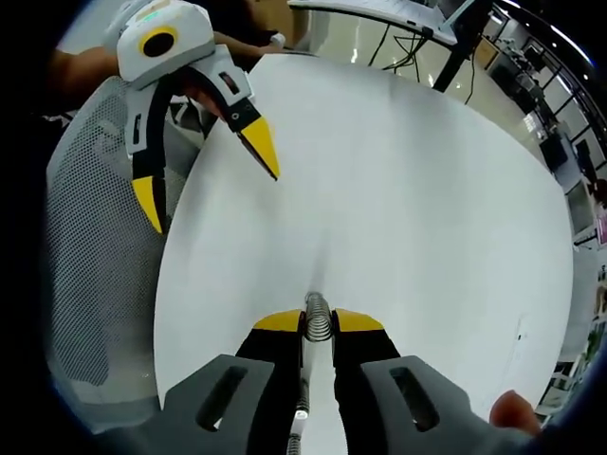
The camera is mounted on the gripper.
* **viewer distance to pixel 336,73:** 28.9 cm
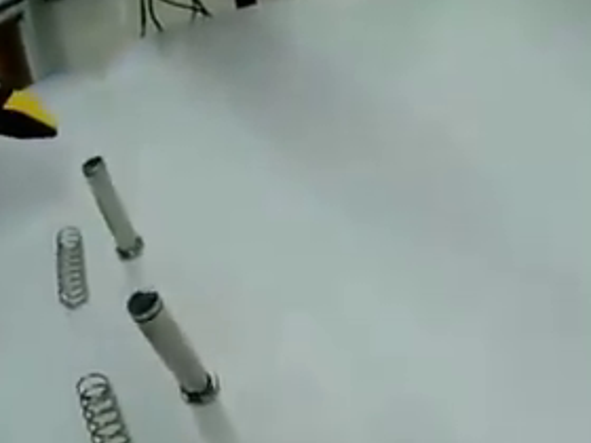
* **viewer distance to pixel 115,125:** 36.4 cm
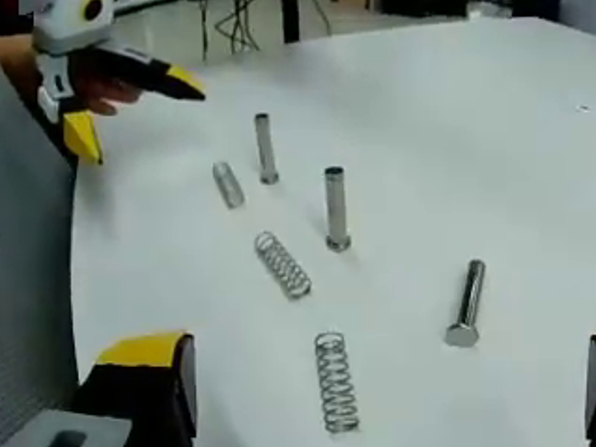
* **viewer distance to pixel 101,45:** 32.6 cm
